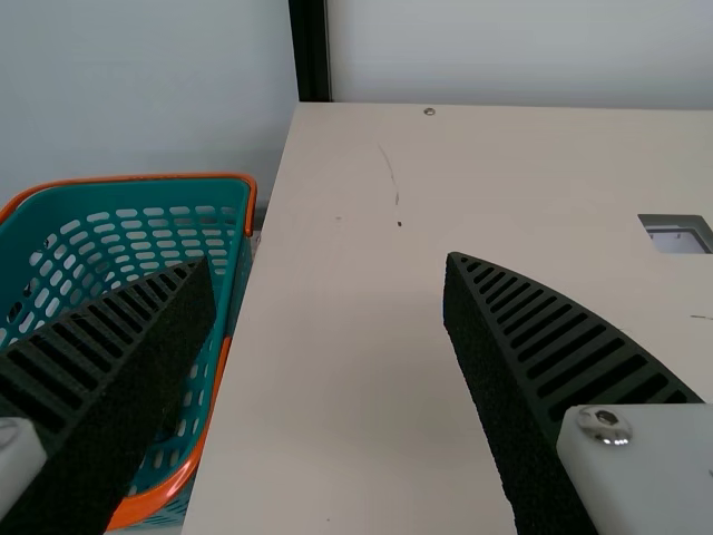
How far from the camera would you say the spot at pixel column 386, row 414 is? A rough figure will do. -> 29 cm
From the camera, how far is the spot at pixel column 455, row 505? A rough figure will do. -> 26 cm
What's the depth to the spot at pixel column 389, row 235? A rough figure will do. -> 40 cm
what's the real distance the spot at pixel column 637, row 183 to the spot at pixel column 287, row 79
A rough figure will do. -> 44 cm
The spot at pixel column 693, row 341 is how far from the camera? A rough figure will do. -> 33 cm
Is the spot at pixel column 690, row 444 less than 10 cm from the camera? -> Yes
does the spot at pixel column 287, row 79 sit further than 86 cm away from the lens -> No
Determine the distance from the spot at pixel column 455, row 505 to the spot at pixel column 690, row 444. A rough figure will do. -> 23 cm
